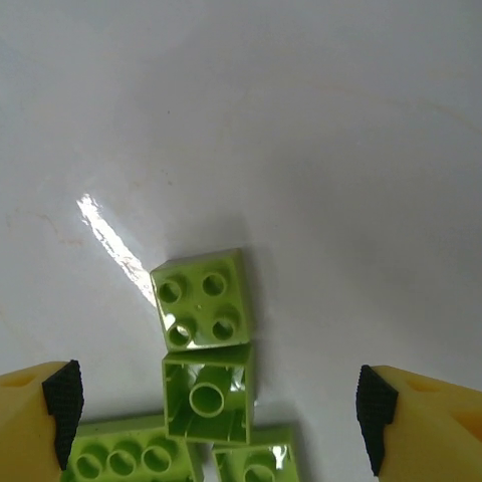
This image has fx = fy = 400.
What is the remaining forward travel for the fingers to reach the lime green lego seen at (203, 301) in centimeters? About 4.6 centimeters along the axis.
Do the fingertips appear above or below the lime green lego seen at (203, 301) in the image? The fingertips appear below the lime green lego seen at (203, 301) in the image.
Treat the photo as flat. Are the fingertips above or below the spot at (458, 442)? In the photo, the fingertips are above the spot at (458, 442).
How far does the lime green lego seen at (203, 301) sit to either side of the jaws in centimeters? 0.6 centimeters left, approximately.
